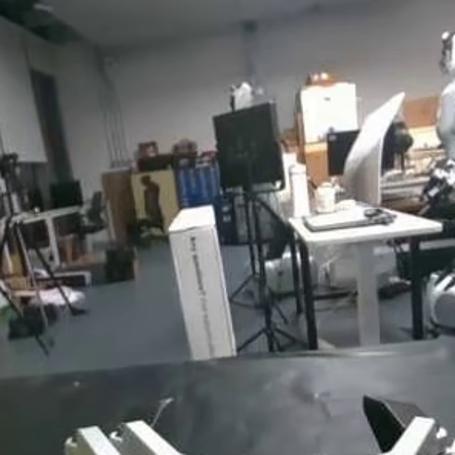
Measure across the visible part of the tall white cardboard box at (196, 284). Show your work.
Actual size ≈ 11.4 cm
Edges: (178, 287), (224, 280)
Size in pixels = √((224 - 178)² + (287 - 280)²) = 47 px
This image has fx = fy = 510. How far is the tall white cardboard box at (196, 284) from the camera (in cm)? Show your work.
Distance from the camera = focal length × actual size / size in pixels = 510 × 11.4 / 47 = 123.7 cm
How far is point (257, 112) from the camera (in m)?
2.179
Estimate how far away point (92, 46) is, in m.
6.833
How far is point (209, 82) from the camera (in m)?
7.003
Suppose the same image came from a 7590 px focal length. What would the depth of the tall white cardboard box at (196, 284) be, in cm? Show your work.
Distance from the camera = focal length × actual size / size in pixels = 7590 × 11.4 / 47 = 1841.0 cm
